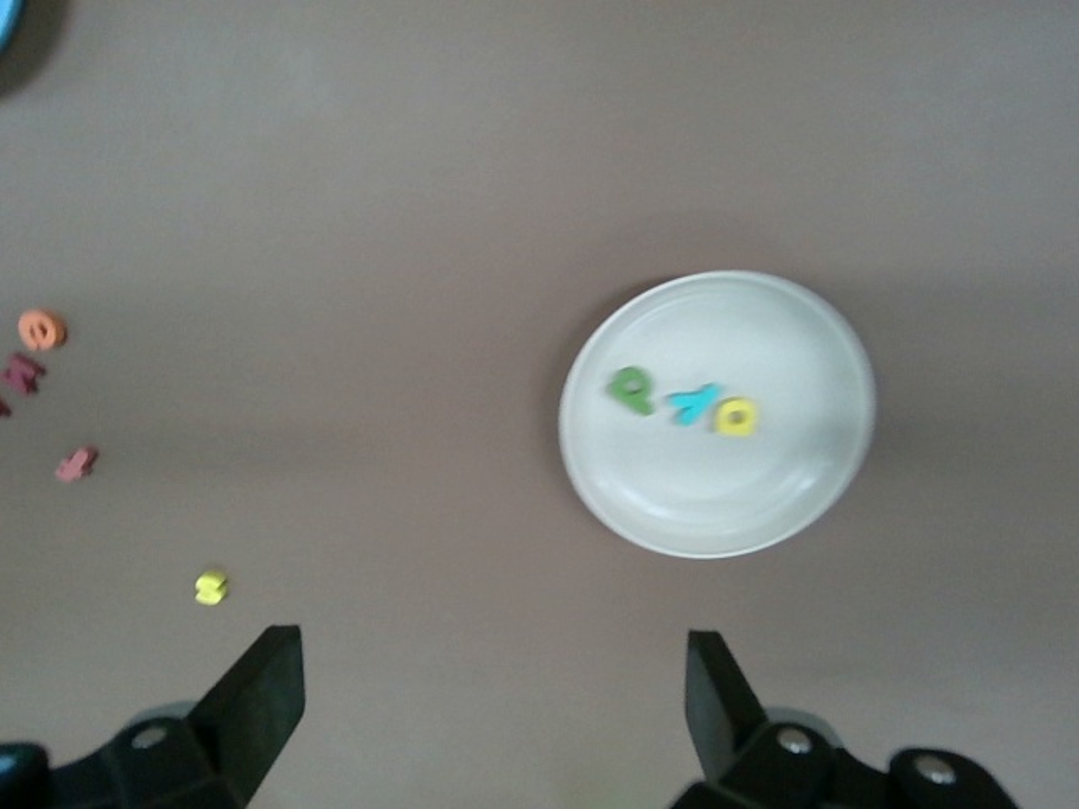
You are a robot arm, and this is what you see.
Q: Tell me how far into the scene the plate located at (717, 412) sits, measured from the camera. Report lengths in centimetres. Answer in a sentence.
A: From the lens, the plate located at (717, 412) is about 43.8 centimetres away.
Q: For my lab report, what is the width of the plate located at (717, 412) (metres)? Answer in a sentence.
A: The estimated width of the plate located at (717, 412) is 0.199 metres.
